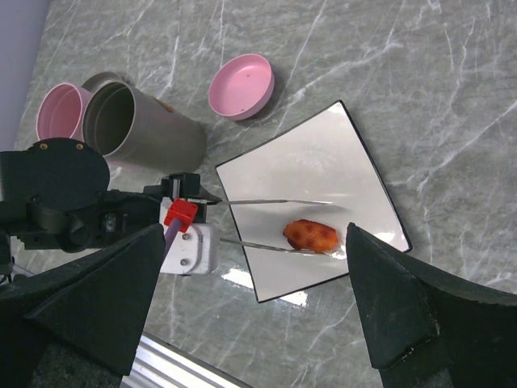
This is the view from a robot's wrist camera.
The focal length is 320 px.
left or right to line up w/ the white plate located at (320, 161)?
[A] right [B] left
A
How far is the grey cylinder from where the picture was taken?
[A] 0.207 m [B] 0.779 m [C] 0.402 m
C
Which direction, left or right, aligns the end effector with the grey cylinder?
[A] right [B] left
B
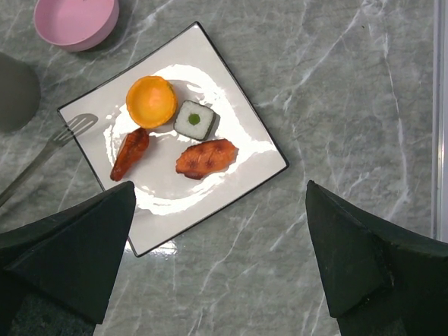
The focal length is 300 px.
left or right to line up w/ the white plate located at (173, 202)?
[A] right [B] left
B
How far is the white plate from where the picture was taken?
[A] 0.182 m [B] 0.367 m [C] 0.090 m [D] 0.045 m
B
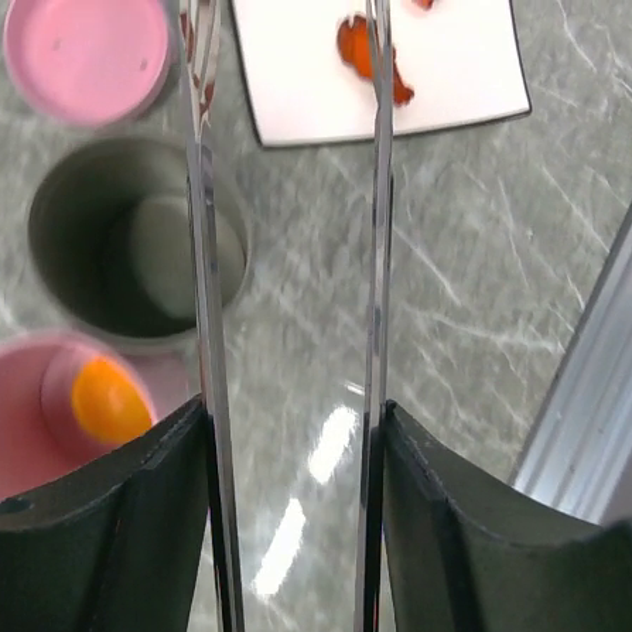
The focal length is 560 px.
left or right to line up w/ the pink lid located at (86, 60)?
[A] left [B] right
A
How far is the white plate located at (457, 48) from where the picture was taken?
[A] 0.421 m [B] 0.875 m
A
